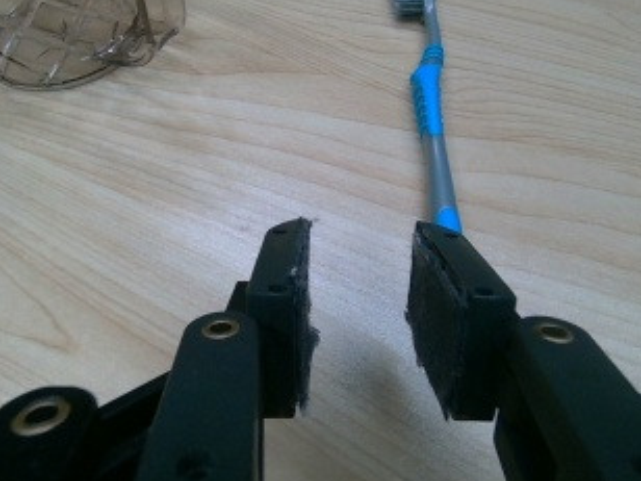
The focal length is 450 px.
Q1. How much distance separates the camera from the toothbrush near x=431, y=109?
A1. 0.157 meters

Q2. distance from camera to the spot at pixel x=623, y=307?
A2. 0.132 meters

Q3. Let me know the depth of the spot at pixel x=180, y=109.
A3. 0.175 meters

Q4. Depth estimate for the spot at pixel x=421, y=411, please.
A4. 0.117 meters

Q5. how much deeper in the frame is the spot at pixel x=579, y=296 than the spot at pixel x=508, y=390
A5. 0.062 meters

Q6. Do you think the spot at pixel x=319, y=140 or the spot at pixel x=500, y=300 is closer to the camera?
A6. The spot at pixel x=500, y=300

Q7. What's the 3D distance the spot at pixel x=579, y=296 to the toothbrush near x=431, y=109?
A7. 0.077 meters

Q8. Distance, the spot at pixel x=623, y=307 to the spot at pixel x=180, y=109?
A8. 0.166 meters

